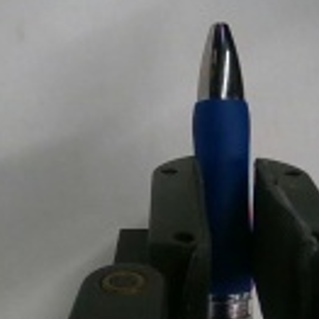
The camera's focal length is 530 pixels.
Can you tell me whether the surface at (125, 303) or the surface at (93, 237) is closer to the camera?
The surface at (125, 303)
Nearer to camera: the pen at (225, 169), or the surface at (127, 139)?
The pen at (225, 169)
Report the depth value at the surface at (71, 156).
12.8 cm
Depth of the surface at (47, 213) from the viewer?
12.2 cm
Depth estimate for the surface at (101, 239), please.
12.8 cm
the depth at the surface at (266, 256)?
9.3 cm
